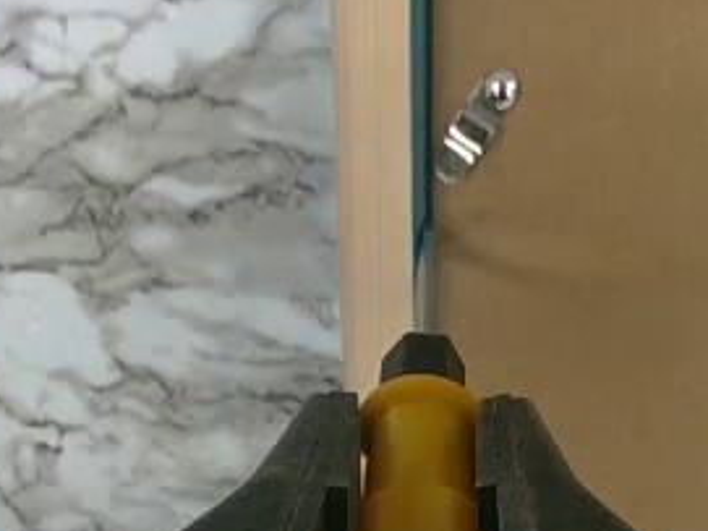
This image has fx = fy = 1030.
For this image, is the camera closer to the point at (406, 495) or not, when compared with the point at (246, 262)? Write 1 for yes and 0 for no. 1
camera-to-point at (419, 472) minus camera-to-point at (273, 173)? approx. -102 mm
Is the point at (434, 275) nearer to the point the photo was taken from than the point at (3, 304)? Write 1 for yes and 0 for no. 1
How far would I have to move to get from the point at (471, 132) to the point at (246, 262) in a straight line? approx. 60 mm
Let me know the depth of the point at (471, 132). approx. 196 mm
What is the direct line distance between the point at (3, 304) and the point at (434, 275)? approx. 107 mm
